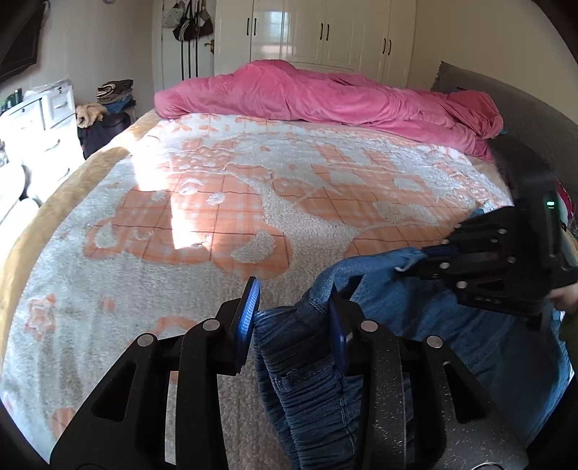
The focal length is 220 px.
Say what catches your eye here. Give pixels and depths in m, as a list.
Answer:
- bed (217,188): 0.296 m
- pants (311,365): 0.098 m

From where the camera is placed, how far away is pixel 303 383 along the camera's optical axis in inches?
3.68

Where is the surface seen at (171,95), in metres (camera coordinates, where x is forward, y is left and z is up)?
(0.591, 0.409, 0.467)

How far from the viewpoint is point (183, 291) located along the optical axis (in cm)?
17.5

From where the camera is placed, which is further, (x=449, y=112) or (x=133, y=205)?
(x=449, y=112)

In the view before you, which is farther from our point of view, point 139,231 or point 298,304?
point 139,231

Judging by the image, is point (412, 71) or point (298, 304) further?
point (412, 71)

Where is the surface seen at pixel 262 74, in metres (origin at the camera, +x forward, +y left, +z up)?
(0.539, 0.081, 0.461)

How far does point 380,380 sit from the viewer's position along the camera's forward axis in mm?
50

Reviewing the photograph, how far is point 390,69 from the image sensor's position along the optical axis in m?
2.040

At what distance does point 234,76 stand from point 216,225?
541mm

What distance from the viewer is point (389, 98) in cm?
63.6

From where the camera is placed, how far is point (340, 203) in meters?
0.295

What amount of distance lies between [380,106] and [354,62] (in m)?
2.130

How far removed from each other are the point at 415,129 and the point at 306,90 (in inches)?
15.89

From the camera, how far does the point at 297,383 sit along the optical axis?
0.094 m

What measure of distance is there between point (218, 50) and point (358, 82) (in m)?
1.787

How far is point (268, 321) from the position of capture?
11.3 centimetres
